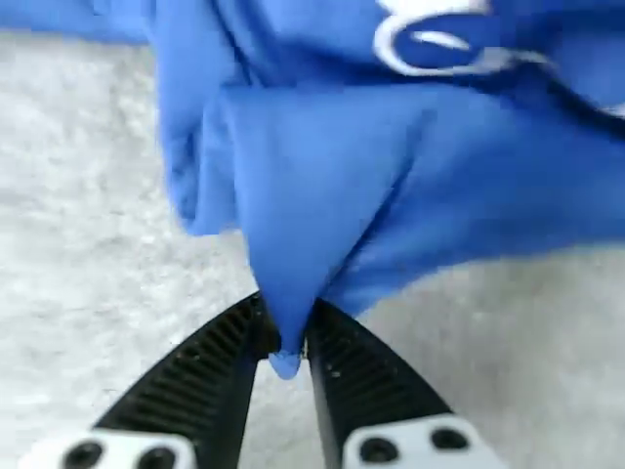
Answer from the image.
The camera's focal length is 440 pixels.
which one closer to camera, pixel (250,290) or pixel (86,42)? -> pixel (86,42)
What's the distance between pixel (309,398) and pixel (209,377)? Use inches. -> 4.1 inches
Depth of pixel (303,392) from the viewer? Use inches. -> 7.3 inches
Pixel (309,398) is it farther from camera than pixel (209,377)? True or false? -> true
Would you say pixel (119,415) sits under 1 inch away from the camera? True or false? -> false
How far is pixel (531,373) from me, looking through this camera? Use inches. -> 7.5 inches
